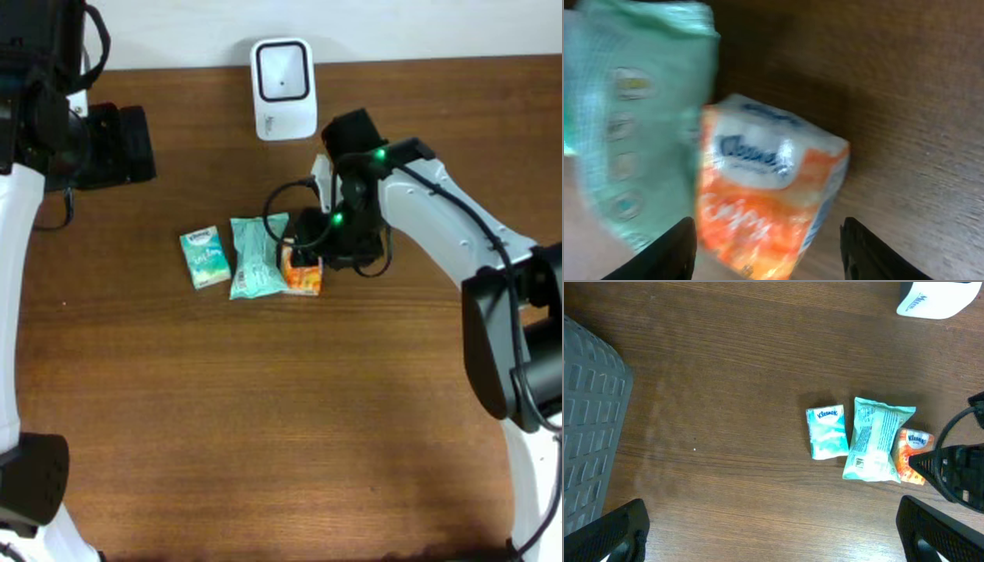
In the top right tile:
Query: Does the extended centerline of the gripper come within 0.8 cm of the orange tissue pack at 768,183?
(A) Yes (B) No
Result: B
